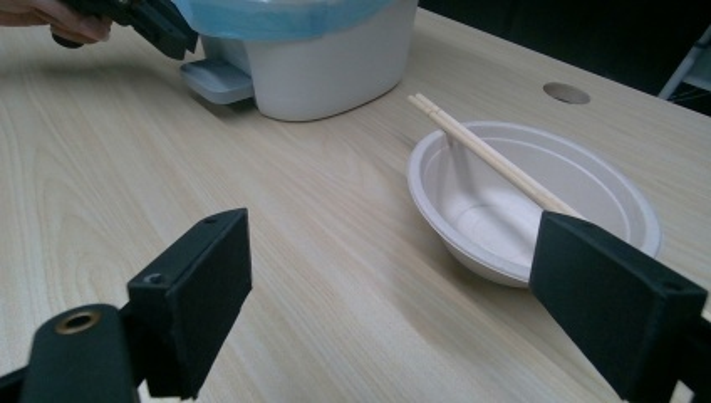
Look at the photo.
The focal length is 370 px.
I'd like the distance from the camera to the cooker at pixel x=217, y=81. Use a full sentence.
Seen from the camera, the cooker at pixel x=217, y=81 lies at a depth of 0.294 m.
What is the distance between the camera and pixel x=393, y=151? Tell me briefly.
The camera is separated from pixel x=393, y=151 by 0.291 m.
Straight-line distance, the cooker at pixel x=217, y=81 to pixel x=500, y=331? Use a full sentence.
Pixel x=500, y=331 lies at a distance from the cooker at pixel x=217, y=81 of about 0.270 m.
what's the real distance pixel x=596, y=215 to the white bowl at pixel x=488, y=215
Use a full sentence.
A straight line from pixel x=596, y=215 to the white bowl at pixel x=488, y=215 would be 0.061 m long.
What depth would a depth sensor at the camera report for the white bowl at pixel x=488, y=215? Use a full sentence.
The estimated depth of the white bowl at pixel x=488, y=215 from the camera is 0.243 m.
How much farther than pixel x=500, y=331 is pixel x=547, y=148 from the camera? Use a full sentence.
The distance from the camera to pixel x=547, y=148 exceeds that to pixel x=500, y=331 by 0.057 m.
